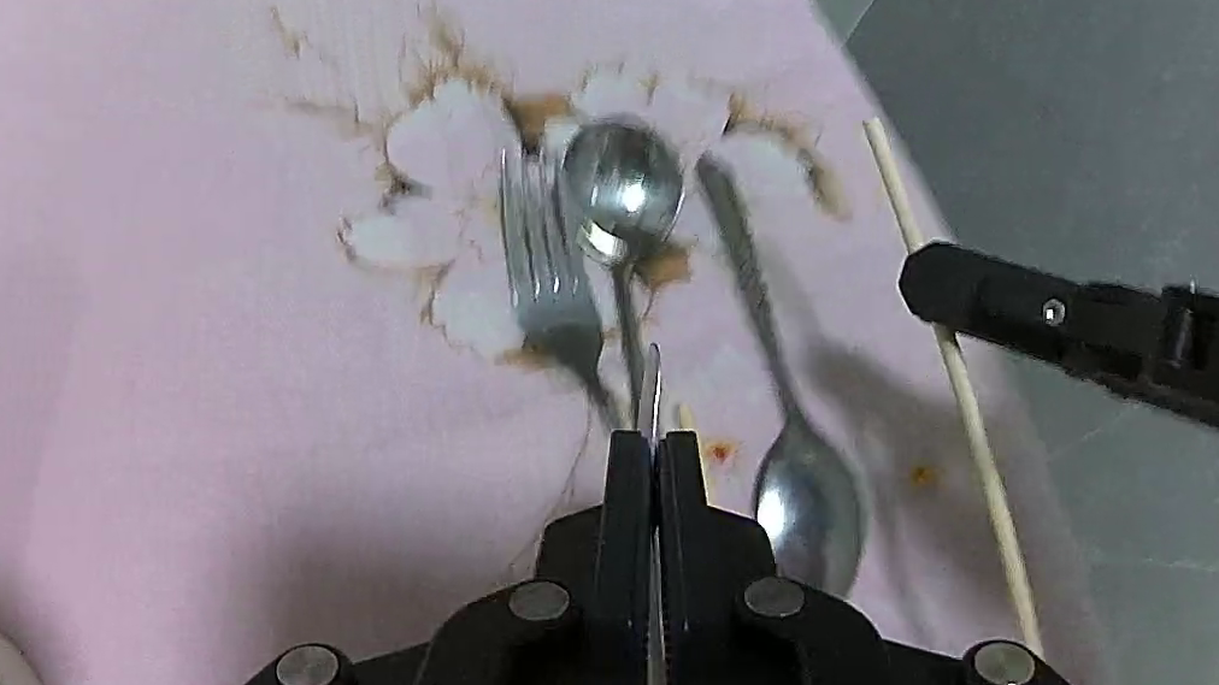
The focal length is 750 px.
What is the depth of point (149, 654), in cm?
12.6
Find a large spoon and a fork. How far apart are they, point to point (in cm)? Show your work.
Large spoon: at (811, 506), depth ≈ 19.9 cm
Fork: at (549, 288), depth ≈ 22.0 cm
Offset in the image plane ≈ 9.7 cm
Depth offset = 22.0 - 19.9 = 2.1 cm
Total distance = √(offset in the image plane² + depth offset²) = √(9.7² + 2.1²) = 9.9 cm
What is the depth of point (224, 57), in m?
0.22
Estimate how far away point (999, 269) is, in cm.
15.2
